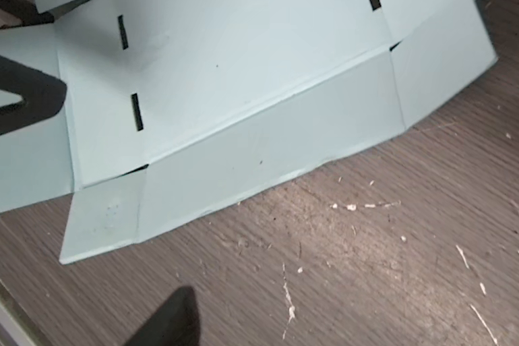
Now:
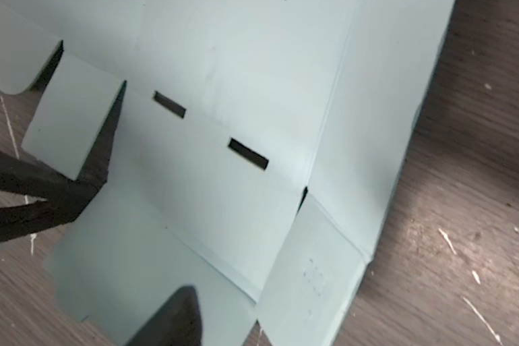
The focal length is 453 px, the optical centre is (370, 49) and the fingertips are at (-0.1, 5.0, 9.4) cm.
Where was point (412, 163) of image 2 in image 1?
[439, 189]
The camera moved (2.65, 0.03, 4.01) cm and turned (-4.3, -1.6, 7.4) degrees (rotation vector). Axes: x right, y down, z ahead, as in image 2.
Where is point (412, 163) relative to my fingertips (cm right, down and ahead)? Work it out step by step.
Same point in image 1: (439, 189)
Lens distortion: small
With the camera's turn undone = (439, 189) rotated by (4.3, 1.6, -7.4) degrees = (466, 143)
Disparity in x = 466 - 412 = 54 px
Pixels from centre = 466 - 370 = 96 px
Depth = (focal length * move right - pixels from centre * move ahead) / disparity = (453 * 2.65 - 96 * 4.01) / 54 = (1200.45 - 384.96) / 54 = 815.49 / 54 = 15.1 cm
Right of the camera ~ 1.4 cm
Down from the camera ~ 3.6 cm
Offset = (right, down, depth) - fingertips = (1.4, 3.6, 15.1) - (-0.1, 5.0, 9.4) = (1.5, -1.4, 5.7) cm
Between the fingers? no
